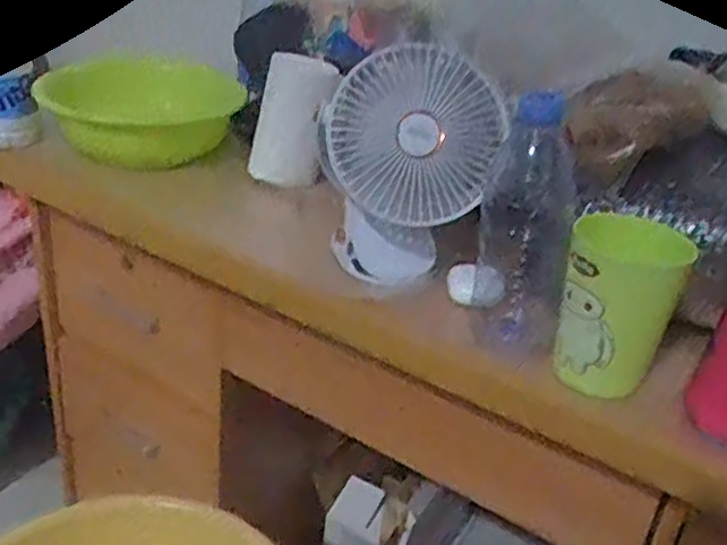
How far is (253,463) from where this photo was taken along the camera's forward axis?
47.55 inches

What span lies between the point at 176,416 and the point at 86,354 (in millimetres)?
161

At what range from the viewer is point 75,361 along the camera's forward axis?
103.1 cm

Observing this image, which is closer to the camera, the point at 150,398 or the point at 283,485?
the point at 150,398

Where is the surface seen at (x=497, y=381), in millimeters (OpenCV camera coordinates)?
(110, 89, 628)

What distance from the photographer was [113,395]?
3.291 ft

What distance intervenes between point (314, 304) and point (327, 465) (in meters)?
0.499

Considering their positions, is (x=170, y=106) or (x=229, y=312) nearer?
(x=229, y=312)

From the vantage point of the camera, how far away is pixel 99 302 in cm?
95.3

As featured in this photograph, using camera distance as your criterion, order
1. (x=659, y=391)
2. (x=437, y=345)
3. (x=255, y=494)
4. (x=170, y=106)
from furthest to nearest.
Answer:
(x=255, y=494) > (x=170, y=106) > (x=437, y=345) > (x=659, y=391)

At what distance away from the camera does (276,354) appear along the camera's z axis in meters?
0.777

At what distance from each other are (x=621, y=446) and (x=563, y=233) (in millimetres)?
160

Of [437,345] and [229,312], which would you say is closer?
[437,345]

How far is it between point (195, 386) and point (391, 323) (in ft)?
1.042

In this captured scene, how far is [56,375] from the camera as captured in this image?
108.0 centimetres

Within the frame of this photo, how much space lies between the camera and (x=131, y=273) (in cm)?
89.3

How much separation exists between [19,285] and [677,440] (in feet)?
3.103

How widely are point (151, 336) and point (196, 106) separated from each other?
280 millimetres

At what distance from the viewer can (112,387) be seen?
3.282 feet

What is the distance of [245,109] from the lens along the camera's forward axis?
0.928 meters

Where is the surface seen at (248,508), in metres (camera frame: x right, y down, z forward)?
(-0.181, 0.372, 1.212)

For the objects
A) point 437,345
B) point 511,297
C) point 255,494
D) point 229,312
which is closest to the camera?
point 511,297

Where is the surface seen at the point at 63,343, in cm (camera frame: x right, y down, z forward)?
(-40.2, 9.5, 103.2)
